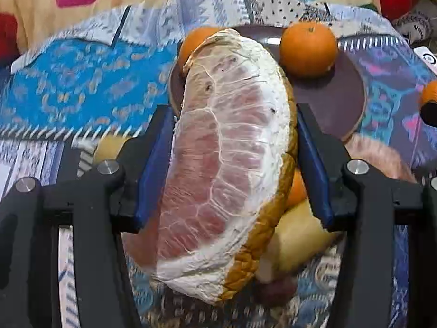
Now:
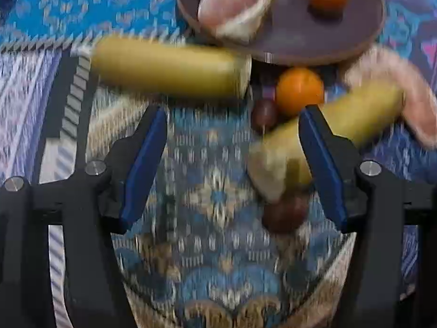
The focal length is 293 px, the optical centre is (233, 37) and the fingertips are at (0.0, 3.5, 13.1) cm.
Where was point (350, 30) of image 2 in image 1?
[333, 121]
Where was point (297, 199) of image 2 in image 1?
[286, 280]
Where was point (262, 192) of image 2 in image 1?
[256, 275]
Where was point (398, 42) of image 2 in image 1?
[380, 121]
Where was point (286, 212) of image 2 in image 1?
[278, 289]
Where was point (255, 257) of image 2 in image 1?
[252, 326]
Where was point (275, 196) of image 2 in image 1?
[268, 278]
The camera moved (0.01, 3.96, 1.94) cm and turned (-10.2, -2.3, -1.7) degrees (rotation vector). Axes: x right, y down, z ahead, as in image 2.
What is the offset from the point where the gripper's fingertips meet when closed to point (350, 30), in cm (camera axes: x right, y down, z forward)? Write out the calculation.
Match in image 1: (333, 121)
Lens distortion: too large to triangulate
Depth ≈ 24.1 cm
Right of the camera ≈ 10.2 cm
Down from the camera ≈ -0.6 cm
Offset = (right, down, depth) - fingertips = (10.2, -0.6, 24.1) - (0.0, 3.5, 13.1) = (10.2, -4.1, 11.0) cm
If I closed now, would that point be between the fingertips? no
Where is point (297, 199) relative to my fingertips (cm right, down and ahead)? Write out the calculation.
Match in image 1: (286, 280)
Lens distortion: too large to triangulate
Depth ≈ 13.7 cm
Right of the camera ≈ 3.4 cm
Down from the camera ≈ 8.7 cm
Offset = (right, down, depth) - fingertips = (3.4, 8.7, 13.7) - (0.0, 3.5, 13.1) = (3.4, 5.2, 0.6) cm
If I closed now, would that point be between the fingertips? no
